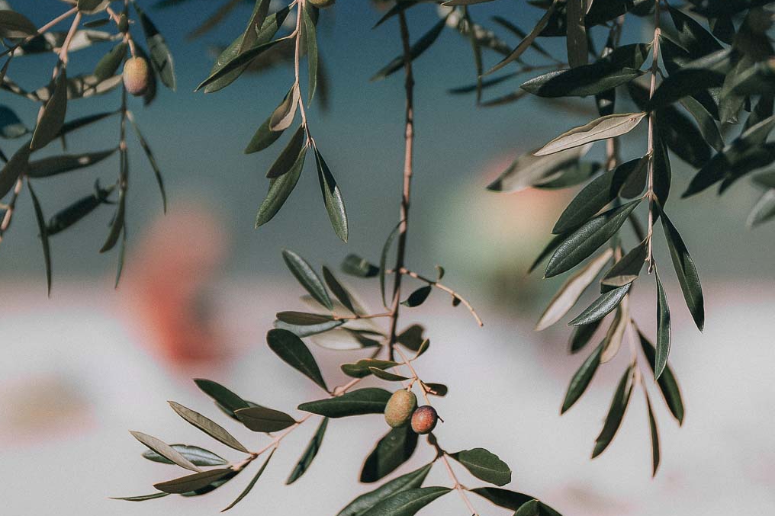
Operator: Between the spot at (754, 39) and the narrow lance-shaped leaf @ (685, 272), how far is it, in cm? Just the number.
Robot: 14.4
Operator: i need the depth for the narrow lance-shaped leaf @ (685, 272)
Measure in cm. Just the number.
Robot: 72.7
Operator: Looking at this photo, what's the depth of the spot at (754, 39), in cm? Just the number.
Robot: 62.6
Operator: Need depth of the spot at (770, 56) from the camera. Measure in cm. Just the number.
Robot: 62.8
